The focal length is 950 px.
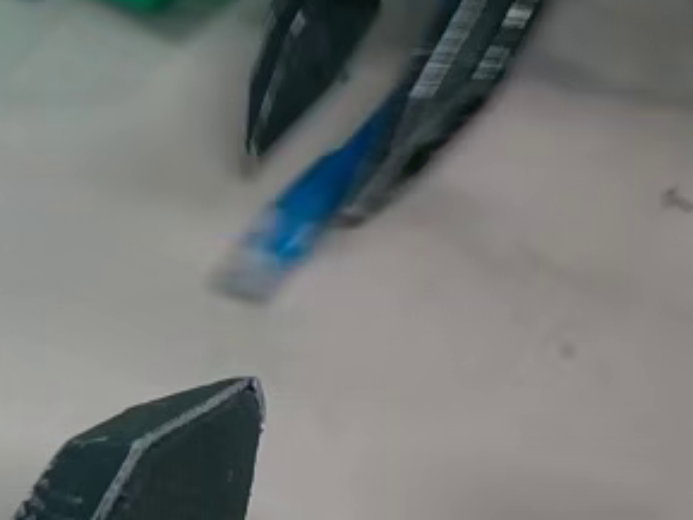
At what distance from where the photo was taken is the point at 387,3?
25.7 cm

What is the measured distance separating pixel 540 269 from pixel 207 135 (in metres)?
0.08

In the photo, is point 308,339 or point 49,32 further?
point 49,32

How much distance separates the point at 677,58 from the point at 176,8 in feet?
0.42

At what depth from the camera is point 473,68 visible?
0.21m

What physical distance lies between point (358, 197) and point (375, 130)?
0.02 metres

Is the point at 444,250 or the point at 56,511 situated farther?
the point at 444,250

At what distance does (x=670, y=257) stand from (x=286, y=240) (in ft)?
0.26

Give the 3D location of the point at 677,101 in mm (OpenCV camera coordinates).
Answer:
(79, -38, 222)

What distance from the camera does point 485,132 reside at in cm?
21.8

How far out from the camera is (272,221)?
0.21m

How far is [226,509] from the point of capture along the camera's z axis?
0.09m

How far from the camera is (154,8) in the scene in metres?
0.26

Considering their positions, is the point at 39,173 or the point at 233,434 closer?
the point at 233,434

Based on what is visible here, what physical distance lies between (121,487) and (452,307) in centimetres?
12.2

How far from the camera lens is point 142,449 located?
0.07 metres

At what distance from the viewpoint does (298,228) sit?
20.3 cm

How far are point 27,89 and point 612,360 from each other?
0.498 feet

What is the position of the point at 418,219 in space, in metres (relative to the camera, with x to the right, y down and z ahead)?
(0.016, -0.009, 0.202)

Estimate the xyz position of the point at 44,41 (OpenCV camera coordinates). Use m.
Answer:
(-0.073, -0.053, 0.253)

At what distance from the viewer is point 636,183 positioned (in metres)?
0.20

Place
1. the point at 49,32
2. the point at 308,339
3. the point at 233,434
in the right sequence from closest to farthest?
the point at 233,434 < the point at 308,339 < the point at 49,32

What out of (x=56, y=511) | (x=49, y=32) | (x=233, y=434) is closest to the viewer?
(x=56, y=511)
